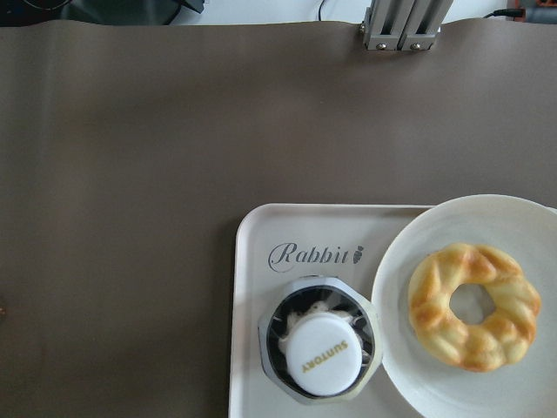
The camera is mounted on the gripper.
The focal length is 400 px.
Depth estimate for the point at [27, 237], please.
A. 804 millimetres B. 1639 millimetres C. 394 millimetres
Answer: C. 394 millimetres
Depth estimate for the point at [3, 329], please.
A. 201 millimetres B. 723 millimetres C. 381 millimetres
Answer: C. 381 millimetres
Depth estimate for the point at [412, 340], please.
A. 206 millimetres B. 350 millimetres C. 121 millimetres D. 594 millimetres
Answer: B. 350 millimetres
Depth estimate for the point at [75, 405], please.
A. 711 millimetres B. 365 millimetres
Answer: B. 365 millimetres
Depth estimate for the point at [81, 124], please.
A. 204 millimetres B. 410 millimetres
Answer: B. 410 millimetres
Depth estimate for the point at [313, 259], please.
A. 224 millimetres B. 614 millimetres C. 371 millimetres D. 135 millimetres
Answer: C. 371 millimetres
